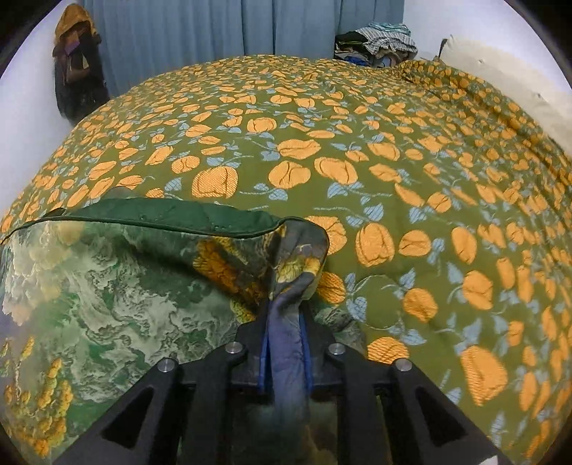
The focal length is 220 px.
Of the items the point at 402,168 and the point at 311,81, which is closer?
the point at 402,168

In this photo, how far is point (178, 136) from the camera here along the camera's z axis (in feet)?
0.923

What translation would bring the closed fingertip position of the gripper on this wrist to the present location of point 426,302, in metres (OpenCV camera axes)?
(0.104, 0.003, 0.003)

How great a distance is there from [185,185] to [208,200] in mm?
41

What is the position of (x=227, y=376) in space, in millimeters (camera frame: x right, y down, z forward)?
(-18, 43, 63)

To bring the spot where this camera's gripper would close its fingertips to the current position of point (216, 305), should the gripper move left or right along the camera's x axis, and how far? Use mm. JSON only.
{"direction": "left", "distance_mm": 41}

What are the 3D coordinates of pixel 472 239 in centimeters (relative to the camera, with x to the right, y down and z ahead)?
(19.4, -0.8, 16.3)

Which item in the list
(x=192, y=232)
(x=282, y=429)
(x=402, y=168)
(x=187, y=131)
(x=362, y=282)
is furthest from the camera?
(x=187, y=131)

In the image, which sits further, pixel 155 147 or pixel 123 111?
pixel 123 111

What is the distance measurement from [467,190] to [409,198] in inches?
5.26

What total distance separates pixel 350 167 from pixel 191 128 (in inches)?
9.95

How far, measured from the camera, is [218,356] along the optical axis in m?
0.072

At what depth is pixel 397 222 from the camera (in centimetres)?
17.4

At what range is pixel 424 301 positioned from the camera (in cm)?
13.3

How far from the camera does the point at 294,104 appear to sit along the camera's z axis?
36.8cm

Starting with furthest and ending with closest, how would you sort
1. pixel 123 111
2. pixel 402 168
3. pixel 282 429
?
pixel 123 111 → pixel 402 168 → pixel 282 429

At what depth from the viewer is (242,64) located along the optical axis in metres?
0.774

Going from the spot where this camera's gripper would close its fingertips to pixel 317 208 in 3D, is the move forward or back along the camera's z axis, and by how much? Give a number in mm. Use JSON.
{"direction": "forward", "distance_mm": 56}

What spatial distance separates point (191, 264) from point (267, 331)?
0.068 m

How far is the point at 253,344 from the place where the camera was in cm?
8.1

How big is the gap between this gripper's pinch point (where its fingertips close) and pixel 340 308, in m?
0.037

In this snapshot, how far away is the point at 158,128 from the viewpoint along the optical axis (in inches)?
12.18

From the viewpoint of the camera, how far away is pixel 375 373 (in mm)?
63

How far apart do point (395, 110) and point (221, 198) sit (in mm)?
487

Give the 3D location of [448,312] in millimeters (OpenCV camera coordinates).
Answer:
(123, 47, 125)

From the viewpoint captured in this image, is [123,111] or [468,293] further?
[123,111]

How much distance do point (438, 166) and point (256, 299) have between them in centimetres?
31.5
